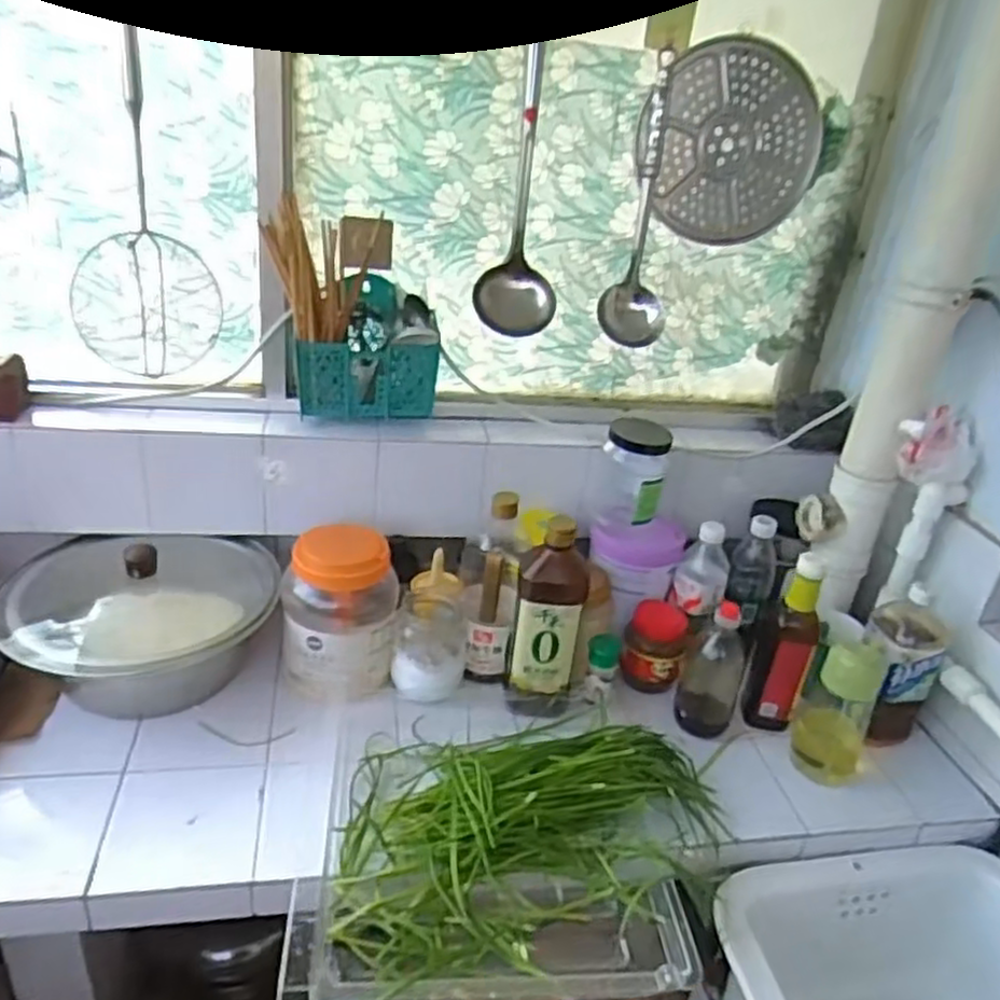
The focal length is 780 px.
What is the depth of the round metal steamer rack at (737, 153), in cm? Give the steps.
Edge pixels: (733, 34), (733, 246)
Actual span: about 28.0 cm
Apparent span = 246 - 34 = 212 px
Distance from the camera = focal length * actual span / apparent span = 780 * 28.0 / 212 = 103.0 cm
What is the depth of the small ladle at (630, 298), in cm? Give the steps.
Edge pixels: (658, 50), (647, 346)
Actual span: about 39.2 cm
Apparent span = sqrt((658 - 647)^2 + (346 - 50)^2) = 296 px
Distance from the camera = focal length * actual span / apparent span = 780 * 39.2 / 296 = 103.3 cm
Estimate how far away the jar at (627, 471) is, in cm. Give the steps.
Edge pixels: (645, 418), (621, 524)
Actual span: about 15.2 cm
Apparent span = sqrt((645 - 621)^2 + (524 - 418)^2) = 109 px
Distance from the camera = focal length * actual span / apparent span = 780 * 15.2 / 109 = 108.8 cm
